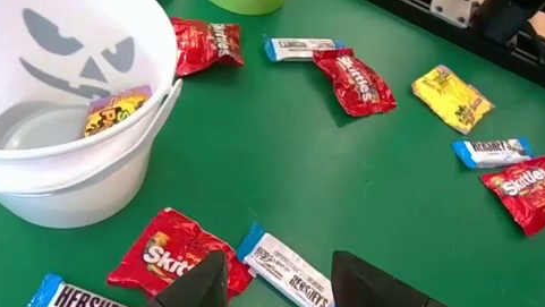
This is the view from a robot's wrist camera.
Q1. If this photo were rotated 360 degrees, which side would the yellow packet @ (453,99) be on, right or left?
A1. right

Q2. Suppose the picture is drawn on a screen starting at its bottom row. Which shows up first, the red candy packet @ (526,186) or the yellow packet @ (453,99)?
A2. the red candy packet

